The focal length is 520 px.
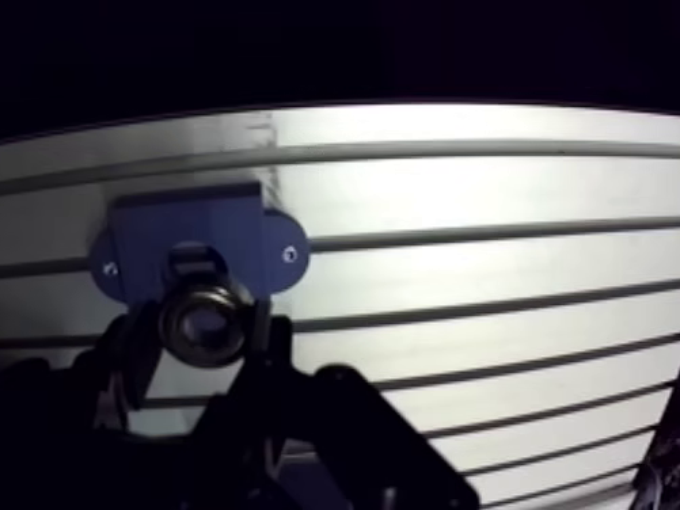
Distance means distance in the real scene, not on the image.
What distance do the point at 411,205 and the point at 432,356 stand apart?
10.1cm

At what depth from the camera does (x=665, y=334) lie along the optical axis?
1.150 ft

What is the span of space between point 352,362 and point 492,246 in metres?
0.11

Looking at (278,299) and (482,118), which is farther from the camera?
(278,299)

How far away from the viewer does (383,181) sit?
27.1 cm

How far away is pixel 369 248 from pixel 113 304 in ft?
0.49

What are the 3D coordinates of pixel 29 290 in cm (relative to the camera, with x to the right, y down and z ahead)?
(-18.1, 2.0, 26.4)

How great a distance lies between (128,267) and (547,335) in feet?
0.87

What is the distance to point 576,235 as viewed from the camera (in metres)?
0.30

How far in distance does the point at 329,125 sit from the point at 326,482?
227 millimetres

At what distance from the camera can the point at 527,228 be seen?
300 mm

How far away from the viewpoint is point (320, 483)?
0.32 meters

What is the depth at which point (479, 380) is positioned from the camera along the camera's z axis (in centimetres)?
33.6

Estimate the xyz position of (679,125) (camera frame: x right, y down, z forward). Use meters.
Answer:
(0.226, -0.086, 0.283)

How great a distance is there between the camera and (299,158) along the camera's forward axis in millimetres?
264

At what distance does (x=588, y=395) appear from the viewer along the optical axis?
14.18 inches

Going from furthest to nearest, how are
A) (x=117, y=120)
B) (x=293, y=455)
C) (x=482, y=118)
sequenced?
(x=293, y=455) > (x=482, y=118) > (x=117, y=120)

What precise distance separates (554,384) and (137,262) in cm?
29.3

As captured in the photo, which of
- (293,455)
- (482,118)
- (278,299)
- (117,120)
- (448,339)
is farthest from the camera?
(293,455)

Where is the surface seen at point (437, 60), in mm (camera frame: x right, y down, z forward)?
(57, -111, 280)

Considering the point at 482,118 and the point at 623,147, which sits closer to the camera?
the point at 482,118

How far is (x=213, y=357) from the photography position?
0.567 feet

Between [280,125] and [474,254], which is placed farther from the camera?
[474,254]
